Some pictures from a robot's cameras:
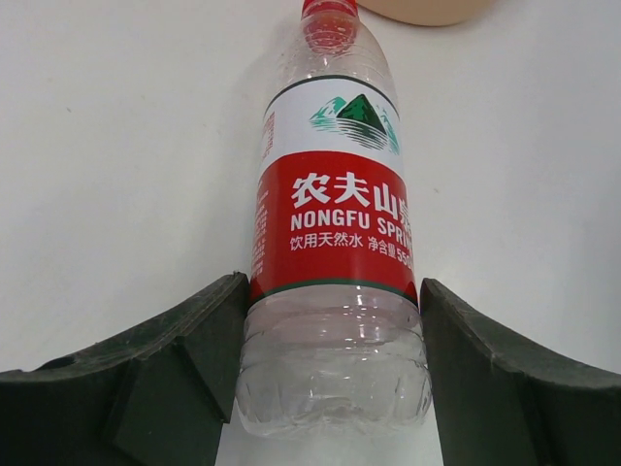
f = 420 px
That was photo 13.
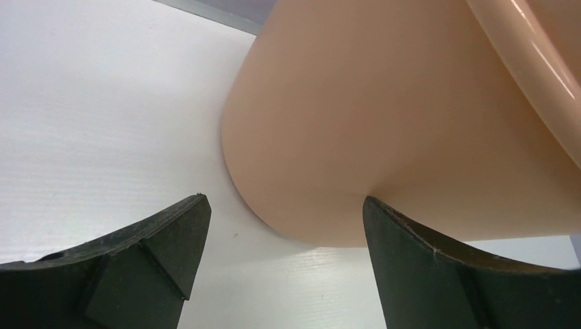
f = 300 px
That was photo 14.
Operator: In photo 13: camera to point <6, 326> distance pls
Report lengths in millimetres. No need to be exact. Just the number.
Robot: 184
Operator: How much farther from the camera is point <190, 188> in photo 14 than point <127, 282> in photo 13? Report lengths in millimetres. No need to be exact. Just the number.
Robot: 52
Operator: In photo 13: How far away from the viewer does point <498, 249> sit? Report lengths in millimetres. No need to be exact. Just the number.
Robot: 264
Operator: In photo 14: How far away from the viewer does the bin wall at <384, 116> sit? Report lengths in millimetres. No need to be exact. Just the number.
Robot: 119
